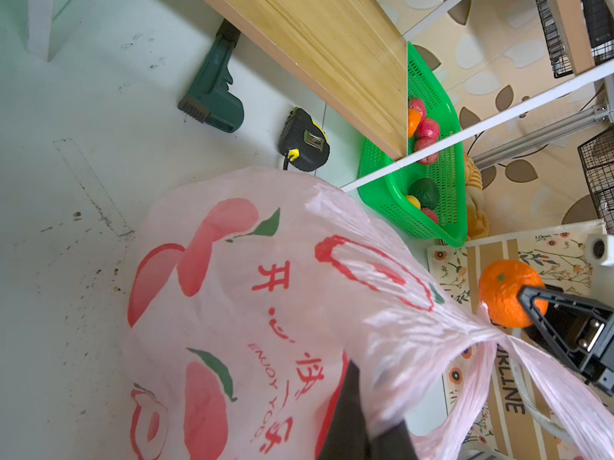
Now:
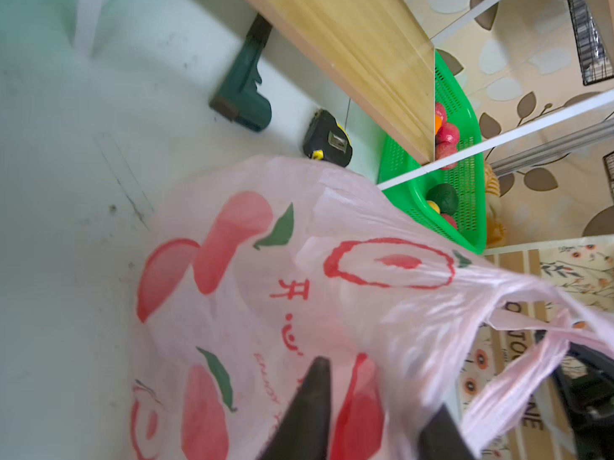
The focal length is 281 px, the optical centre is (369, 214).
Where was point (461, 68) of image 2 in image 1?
[438, 64]
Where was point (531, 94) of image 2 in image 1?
[508, 87]
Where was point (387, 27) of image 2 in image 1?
[356, 24]
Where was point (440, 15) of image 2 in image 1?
[414, 11]
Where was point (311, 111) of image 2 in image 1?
[286, 109]
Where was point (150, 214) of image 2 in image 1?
[118, 219]
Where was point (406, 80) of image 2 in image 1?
[377, 77]
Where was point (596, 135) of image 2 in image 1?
[572, 126]
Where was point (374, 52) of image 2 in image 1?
[342, 50]
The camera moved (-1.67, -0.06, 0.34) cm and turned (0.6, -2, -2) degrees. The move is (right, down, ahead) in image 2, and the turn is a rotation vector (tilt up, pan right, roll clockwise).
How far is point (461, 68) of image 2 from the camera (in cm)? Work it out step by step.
In image 1: (438, 64)
Lens distortion: small, but non-square pixels can throw off triangulation
Depth by eye ≈ 64.0 cm
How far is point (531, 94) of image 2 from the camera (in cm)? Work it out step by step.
In image 1: (508, 87)
Lens distortion: small, but non-square pixels can throw off triangulation
Depth by eye ≈ 69.0 cm
